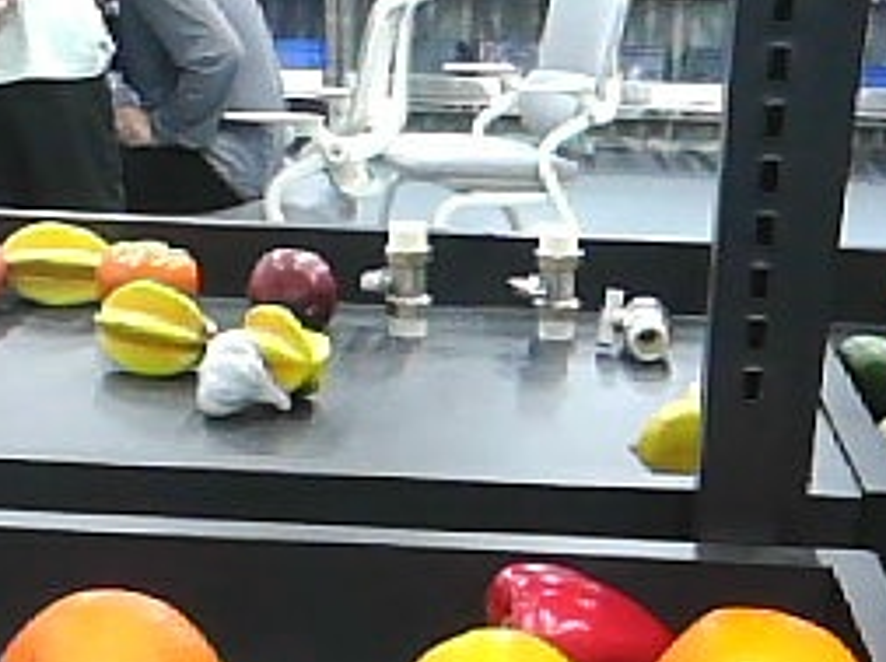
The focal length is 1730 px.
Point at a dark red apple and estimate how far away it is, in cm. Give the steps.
Pixel: (292, 281)
Endpoints: (258, 266), (335, 299)
Apparent size = √((335 − 258)² + (299 − 266)²) = 84 px
Physical size ≈ 7.0 cm
Distance = focal length × physical size / apparent size = 1730 × 7.0 / 84 = 144.2 cm
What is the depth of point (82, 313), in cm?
155.0
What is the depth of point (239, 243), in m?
1.588
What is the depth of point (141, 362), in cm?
135.3
